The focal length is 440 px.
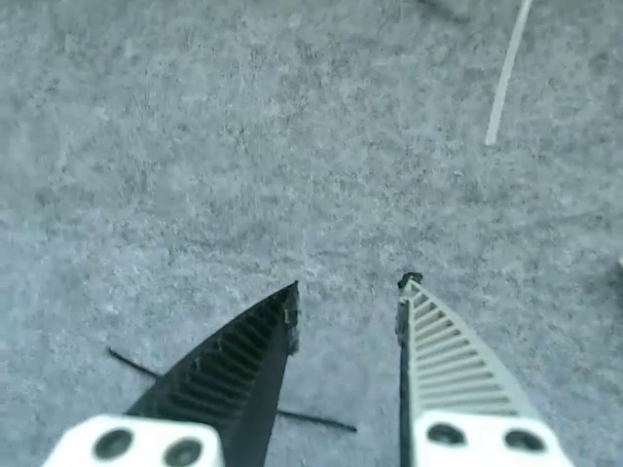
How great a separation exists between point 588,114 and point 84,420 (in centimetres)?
23.9

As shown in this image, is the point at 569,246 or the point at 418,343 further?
the point at 569,246

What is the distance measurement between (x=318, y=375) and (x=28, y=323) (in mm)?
133

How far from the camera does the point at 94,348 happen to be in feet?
0.630

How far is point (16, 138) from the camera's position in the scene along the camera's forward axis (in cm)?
20.0

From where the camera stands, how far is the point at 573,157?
16.1 cm

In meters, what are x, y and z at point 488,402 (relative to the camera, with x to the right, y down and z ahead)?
(0.033, 0.031, 0.081)

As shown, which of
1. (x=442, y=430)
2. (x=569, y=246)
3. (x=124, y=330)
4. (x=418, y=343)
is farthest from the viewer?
(x=124, y=330)

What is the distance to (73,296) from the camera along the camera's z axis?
19.4 cm

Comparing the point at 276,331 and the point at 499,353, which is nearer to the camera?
the point at 276,331

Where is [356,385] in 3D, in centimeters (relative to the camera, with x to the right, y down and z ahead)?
(1.8, 6.0, 17.3)

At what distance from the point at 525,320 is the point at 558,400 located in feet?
0.101

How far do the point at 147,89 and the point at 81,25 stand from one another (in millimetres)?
45

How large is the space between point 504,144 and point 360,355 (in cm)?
9.7

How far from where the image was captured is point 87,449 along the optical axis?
7.0 centimetres

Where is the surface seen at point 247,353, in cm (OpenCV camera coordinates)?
(-1.5, 2.9, 10.4)

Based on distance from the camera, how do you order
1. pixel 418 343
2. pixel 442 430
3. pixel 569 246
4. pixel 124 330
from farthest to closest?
pixel 124 330 → pixel 569 246 → pixel 418 343 → pixel 442 430

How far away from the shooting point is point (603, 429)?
158mm

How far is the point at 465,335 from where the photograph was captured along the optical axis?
0.336ft

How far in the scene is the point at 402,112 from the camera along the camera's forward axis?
171 millimetres

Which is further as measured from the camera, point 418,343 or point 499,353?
point 499,353

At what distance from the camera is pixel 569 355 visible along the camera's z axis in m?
0.160

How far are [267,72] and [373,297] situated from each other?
10.1cm
